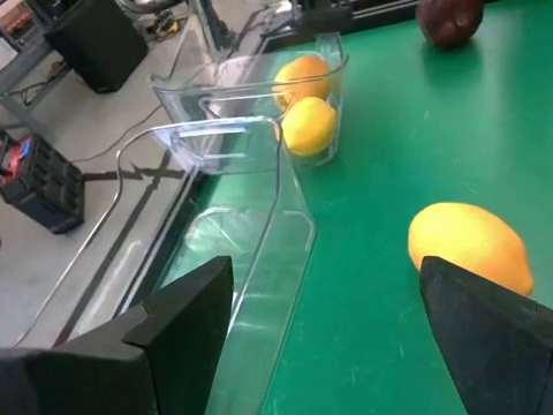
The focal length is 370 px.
Operator: Estimate the camera's range to the surface at (91, 186).
Robot: 235.0 cm.
Operator: Please estimate how far the surface at (152, 309) lies from the surface at (181, 380).
Robot: 1.5 cm.
Operator: What distance separates the surface at (133, 315) from the camera?
Robot: 6.9 cm.
Operator: Estimate the real-world distance between the surface at (355, 165) and the surface at (91, 186).
Robot: 233.0 cm.
Operator: How far is the surface at (264, 134) from me, looking through this camera?
Robot: 30.7 cm.
Operator: Which is the far one, the surface at (107, 185) or the surface at (355, 165)?
Robot: The surface at (107, 185).
Operator: how far the surface at (264, 134) from the surface at (107, 185)
Robot: 220.7 cm.
Operator: From the camera, how far is the surface at (181, 380)?
Robot: 7.1 cm.
